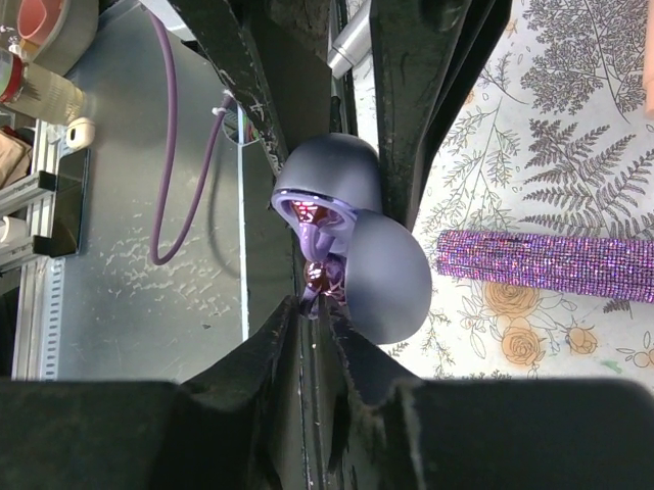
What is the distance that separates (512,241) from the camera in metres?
0.314

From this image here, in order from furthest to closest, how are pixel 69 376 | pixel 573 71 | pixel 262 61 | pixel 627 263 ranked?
pixel 69 376 > pixel 573 71 > pixel 627 263 > pixel 262 61

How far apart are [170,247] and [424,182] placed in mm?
447

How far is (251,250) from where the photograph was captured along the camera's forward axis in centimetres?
46.6

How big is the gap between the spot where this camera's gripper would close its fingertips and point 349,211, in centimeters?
4.7

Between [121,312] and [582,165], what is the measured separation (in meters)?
0.526

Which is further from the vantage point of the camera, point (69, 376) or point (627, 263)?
point (69, 376)

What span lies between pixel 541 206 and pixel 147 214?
1.487 ft

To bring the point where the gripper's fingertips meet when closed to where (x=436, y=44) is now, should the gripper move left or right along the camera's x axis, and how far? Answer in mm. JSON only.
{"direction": "right", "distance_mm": 28}

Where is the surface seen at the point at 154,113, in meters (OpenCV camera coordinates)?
(-0.235, -0.179, 0.594)

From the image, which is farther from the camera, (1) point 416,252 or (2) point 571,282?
(2) point 571,282

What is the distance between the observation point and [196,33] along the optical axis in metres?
0.107

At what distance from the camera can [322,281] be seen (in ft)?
0.445

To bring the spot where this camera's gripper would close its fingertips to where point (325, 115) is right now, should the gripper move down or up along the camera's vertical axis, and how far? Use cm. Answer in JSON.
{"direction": "up", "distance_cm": 6.5}

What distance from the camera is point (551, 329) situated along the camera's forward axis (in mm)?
324

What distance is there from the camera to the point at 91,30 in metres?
0.689

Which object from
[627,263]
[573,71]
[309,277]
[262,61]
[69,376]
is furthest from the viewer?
[69,376]

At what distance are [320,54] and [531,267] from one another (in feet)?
0.738

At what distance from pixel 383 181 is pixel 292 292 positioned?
31.8cm

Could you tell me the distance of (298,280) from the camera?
433 mm

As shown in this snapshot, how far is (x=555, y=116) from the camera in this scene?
1.146ft

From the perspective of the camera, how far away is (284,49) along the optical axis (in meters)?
0.121

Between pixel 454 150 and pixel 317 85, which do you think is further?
pixel 454 150

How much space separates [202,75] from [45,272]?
39.0 cm

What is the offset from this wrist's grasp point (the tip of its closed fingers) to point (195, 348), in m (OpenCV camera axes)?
(-0.139, 0.094, 0.332)

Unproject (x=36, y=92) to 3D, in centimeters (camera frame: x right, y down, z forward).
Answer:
(-43.1, -22.7, 63.7)

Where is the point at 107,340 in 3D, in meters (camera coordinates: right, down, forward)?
(-0.283, 0.123, 0.557)
